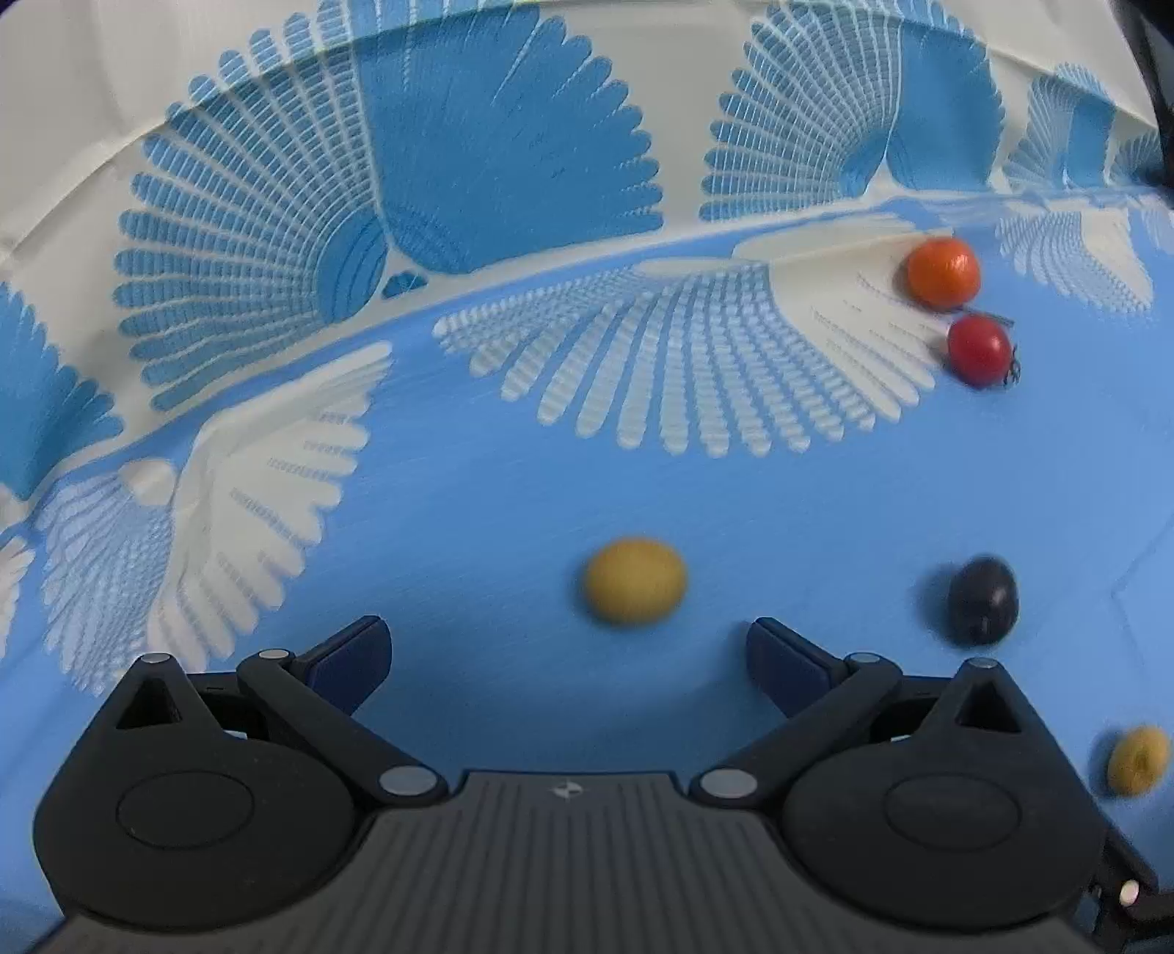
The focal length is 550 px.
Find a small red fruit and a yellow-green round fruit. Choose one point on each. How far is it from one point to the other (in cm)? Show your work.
Small red fruit: at (980, 349), depth ≈ 17.8 cm
Yellow-green round fruit: at (637, 577), depth ≈ 14.7 cm
Difference across the image ≈ 17.6 cm
Depth difference = 17.8 − 14.7 = 3.1 cm
Straight-line distance = √(difference across the image² + depth difference²) = √(17.6² + 3.1²) = 17.9 cm
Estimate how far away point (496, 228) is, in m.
0.23
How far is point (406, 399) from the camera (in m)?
0.22
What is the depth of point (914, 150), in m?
0.25
